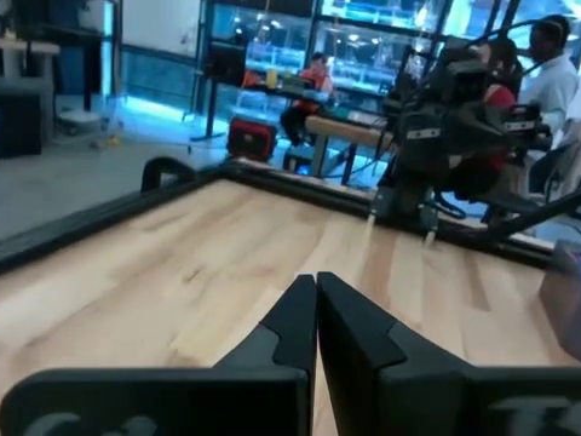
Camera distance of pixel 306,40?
Its depth is about 3961 mm.

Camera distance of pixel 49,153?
Its depth is about 3139 mm.

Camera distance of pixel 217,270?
Its depth is about 459 mm.

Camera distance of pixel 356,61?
Its depth is about 3915 mm.

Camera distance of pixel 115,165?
Its depth is about 3178 mm.

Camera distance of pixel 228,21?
Its depth is about 4051 mm.

